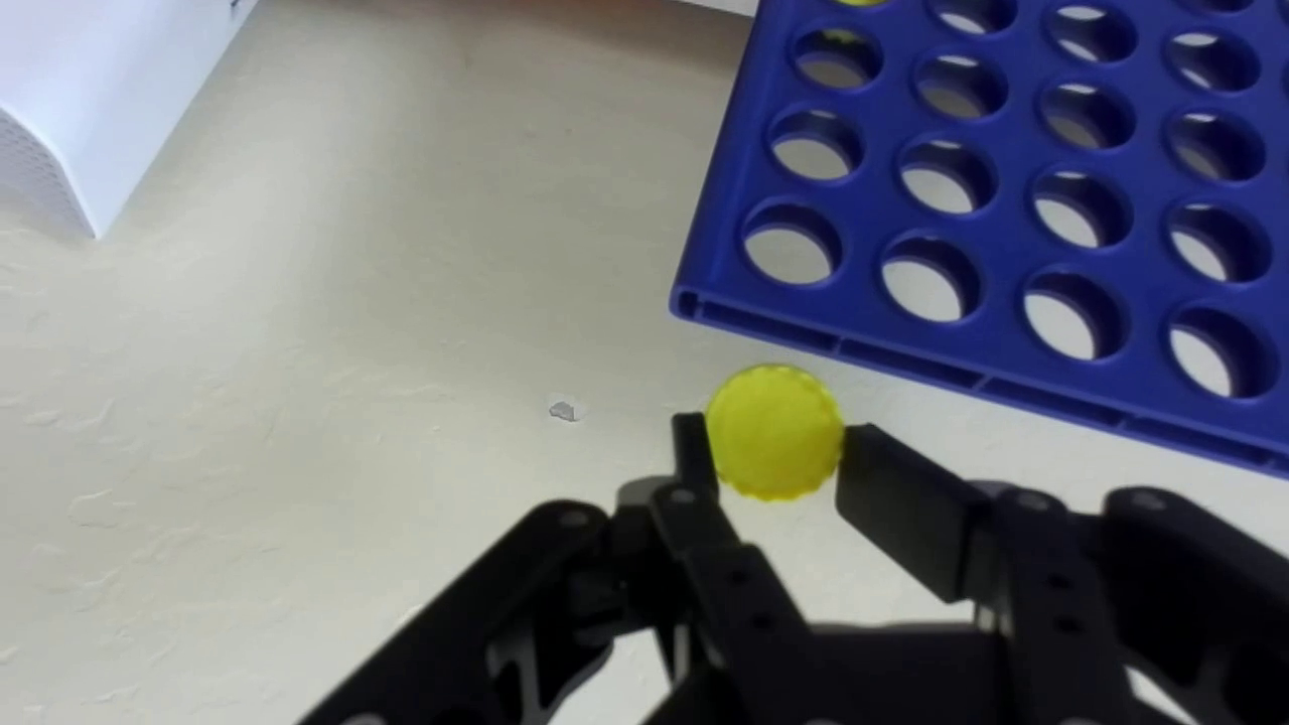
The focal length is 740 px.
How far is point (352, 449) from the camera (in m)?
0.341
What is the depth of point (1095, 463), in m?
0.372
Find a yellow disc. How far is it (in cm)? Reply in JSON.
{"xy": [772, 430], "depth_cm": 16.5}
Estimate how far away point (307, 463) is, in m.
0.337
